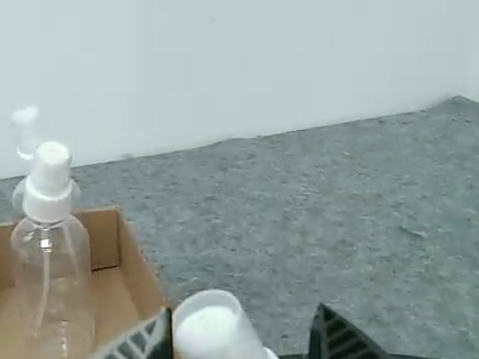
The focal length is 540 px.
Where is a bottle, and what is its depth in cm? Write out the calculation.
Pixel: (51, 240)
Opposite edges: (15, 259), (89, 250)
Size in the image = sqrt((89 - 15)^2 + (259 - 250)^2) = 75 px
Physical size: about 4.0 cm
Depth = focal length * physical size / size in the image = 540 * 4.0 / 75 = 28.8 cm
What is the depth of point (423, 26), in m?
0.665
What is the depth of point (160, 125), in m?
0.566
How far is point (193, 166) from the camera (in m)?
0.563
